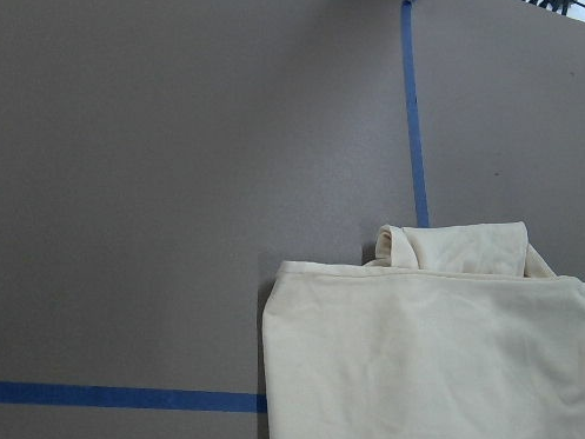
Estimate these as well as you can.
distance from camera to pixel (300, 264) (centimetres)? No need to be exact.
34 centimetres

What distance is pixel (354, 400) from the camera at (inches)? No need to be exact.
12 inches

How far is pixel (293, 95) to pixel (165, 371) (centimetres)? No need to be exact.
21 centimetres

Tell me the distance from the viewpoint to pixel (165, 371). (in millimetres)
292 millimetres

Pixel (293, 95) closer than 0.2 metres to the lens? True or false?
false

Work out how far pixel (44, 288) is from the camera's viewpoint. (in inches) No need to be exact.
11 inches

